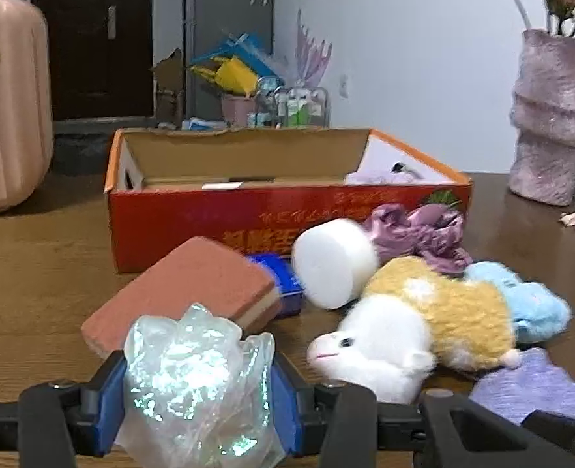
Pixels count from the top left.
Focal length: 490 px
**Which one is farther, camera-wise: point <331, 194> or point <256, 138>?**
point <256, 138>

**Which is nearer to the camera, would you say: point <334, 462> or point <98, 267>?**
point <334, 462>

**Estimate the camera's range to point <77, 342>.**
29.1 cm

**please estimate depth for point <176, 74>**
412.9 cm

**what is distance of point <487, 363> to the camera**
27.3 cm

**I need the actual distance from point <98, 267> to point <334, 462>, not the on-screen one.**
35.3 cm

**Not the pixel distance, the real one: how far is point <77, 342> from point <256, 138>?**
37.1 cm

